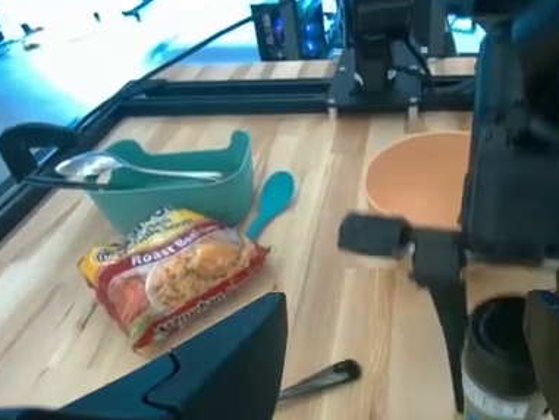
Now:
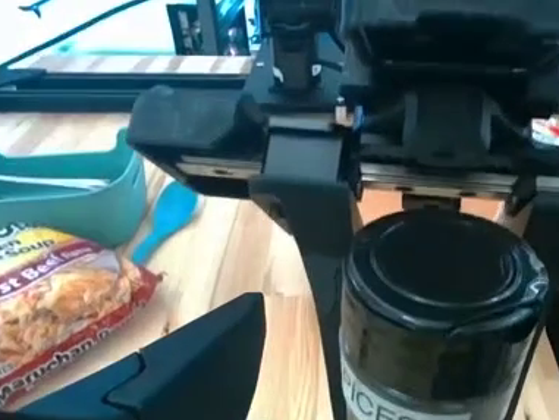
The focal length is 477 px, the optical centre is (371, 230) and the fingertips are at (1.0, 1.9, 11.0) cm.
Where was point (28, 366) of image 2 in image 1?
[182, 309]
